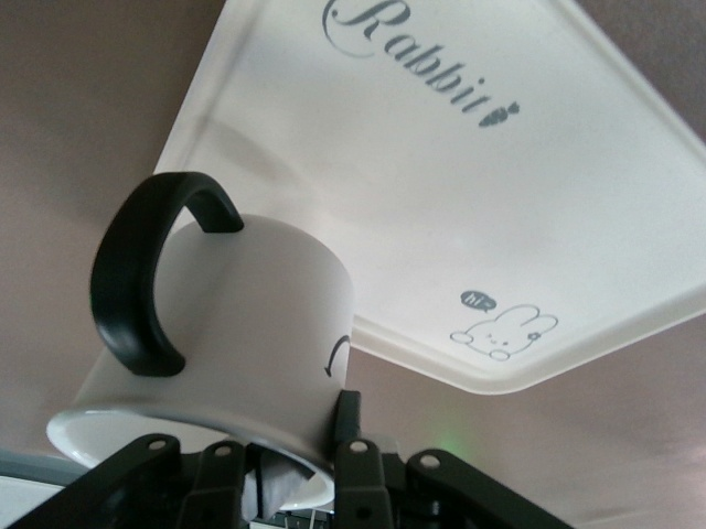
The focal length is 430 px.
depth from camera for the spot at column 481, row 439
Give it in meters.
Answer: 0.460 meters
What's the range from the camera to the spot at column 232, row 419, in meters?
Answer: 0.106 meters
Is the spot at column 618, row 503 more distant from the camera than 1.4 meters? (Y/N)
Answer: N
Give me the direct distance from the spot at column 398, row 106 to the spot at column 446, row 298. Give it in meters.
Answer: 0.137 meters
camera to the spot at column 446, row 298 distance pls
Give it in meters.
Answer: 0.277 meters
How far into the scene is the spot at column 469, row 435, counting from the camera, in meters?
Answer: 0.453 meters
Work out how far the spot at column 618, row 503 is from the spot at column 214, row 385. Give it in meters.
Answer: 0.750 meters
